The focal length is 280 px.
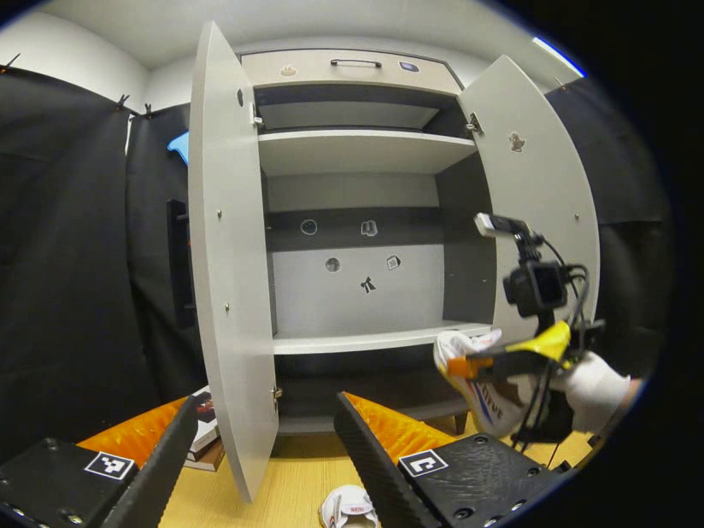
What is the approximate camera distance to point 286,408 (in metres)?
0.507

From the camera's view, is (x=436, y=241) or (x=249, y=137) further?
(x=436, y=241)

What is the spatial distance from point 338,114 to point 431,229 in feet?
1.428

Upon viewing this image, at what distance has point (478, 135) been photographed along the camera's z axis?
1.706 ft

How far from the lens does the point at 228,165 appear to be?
26.6cm

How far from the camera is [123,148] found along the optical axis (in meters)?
0.725

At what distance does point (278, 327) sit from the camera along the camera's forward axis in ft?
2.266

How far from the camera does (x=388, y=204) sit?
74.4 centimetres

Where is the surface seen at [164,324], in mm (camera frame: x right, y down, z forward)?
(-705, 261, 837)

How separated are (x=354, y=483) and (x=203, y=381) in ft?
2.589

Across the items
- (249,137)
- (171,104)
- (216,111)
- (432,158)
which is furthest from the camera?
(171,104)

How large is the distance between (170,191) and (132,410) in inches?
39.37

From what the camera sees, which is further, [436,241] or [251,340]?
[436,241]

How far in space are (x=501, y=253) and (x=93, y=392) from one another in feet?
3.988

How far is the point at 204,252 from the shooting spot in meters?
0.196

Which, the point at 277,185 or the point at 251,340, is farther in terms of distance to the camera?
the point at 277,185

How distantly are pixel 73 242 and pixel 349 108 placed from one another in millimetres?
928

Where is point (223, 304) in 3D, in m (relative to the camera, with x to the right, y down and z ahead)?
(-0.115, 0.041, 0.223)

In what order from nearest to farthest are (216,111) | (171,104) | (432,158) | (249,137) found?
1. (216,111)
2. (249,137)
3. (432,158)
4. (171,104)

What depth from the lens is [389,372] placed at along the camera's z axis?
70.2 cm

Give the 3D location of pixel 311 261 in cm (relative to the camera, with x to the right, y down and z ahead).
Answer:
(-10.5, -0.6, 70.6)

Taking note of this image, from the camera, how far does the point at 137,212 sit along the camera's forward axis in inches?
31.74

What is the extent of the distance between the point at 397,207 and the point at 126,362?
1.085 m
